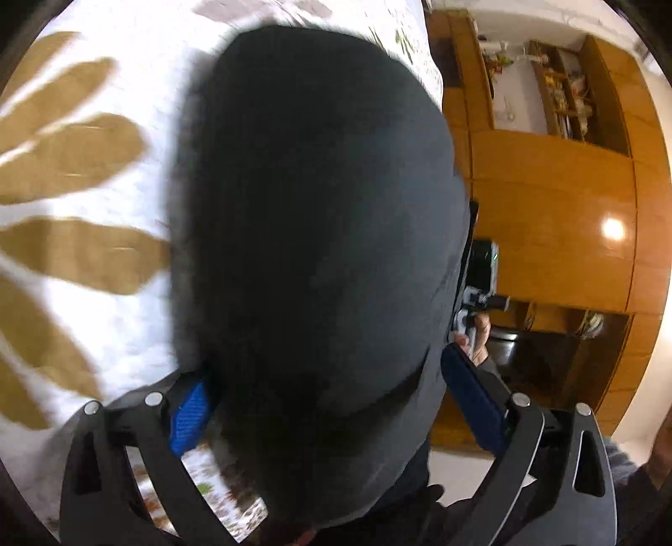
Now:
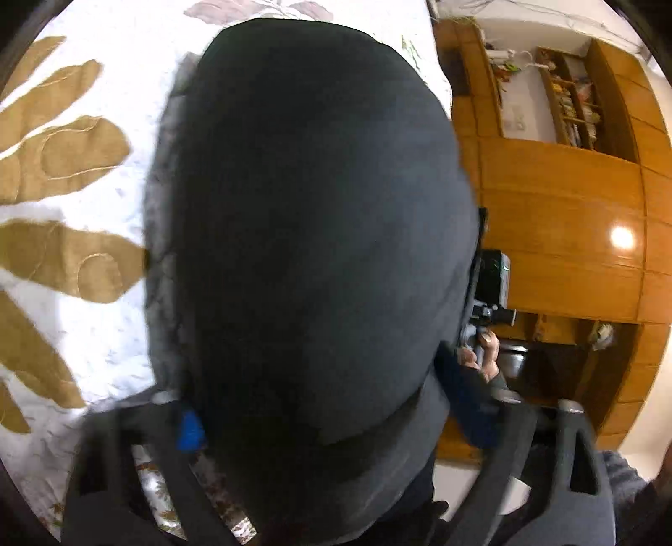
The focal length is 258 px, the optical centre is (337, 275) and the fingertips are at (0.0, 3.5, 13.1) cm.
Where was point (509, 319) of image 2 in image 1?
[502, 306]
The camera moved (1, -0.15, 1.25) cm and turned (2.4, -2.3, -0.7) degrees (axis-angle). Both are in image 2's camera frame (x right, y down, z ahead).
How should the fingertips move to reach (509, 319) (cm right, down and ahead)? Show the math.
Match in image 1: (502, 306)
Lens distortion: too large to triangulate
Depth ≈ 27.9 cm
Right of the camera ≈ 22.4 cm
Down from the camera ≈ 5.8 cm
From the fingertips = (right, down, depth) - fingertips = (22.4, 5.8, 27.9) - (0.0, 3.5, 13.1) = (22.4, 2.3, 14.8) cm
Between the fingers? no
